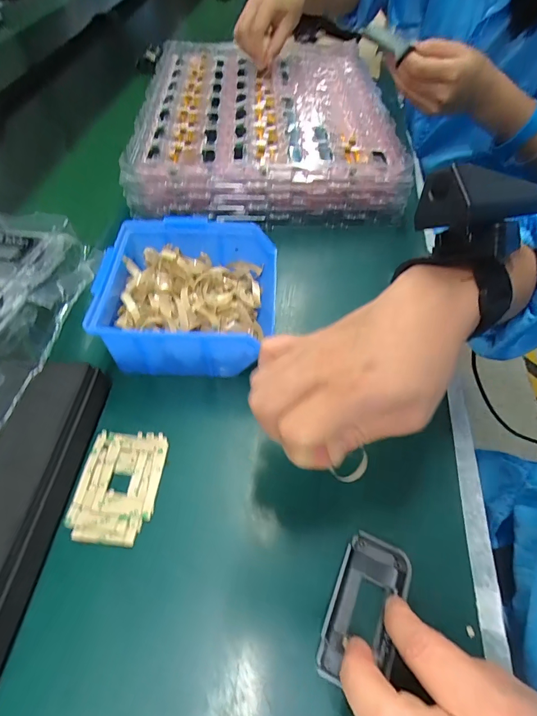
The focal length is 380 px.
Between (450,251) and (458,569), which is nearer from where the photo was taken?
(450,251)

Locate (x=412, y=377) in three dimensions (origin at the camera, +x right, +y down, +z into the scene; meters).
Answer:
(0.070, 0.010, 0.184)

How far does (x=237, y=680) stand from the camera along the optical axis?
20.4cm

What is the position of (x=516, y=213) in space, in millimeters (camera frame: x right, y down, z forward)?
(132, -77, 203)

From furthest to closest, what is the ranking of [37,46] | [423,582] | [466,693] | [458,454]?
[37,46] → [458,454] → [423,582] → [466,693]

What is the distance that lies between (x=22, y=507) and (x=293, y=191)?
354 millimetres

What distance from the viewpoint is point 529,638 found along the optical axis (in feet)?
0.695

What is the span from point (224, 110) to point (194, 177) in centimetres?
14.4

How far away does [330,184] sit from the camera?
39.0 centimetres

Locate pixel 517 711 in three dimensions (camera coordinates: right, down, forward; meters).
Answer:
(0.100, 0.142, 0.153)

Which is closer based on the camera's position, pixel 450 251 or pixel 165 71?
pixel 450 251

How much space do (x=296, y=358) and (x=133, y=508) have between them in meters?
0.151

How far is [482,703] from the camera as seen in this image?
0.508 feet

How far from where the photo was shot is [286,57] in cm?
55.3

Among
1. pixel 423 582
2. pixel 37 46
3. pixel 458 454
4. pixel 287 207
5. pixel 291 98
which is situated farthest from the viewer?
pixel 37 46

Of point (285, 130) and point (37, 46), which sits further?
point (37, 46)

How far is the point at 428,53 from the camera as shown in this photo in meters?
0.402

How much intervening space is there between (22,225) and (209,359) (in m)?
0.210

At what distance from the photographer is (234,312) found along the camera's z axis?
0.971 ft

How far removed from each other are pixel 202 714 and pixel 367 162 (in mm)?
475

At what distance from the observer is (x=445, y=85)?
0.406 metres

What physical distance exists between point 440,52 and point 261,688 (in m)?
0.568

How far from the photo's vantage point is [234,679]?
204 millimetres
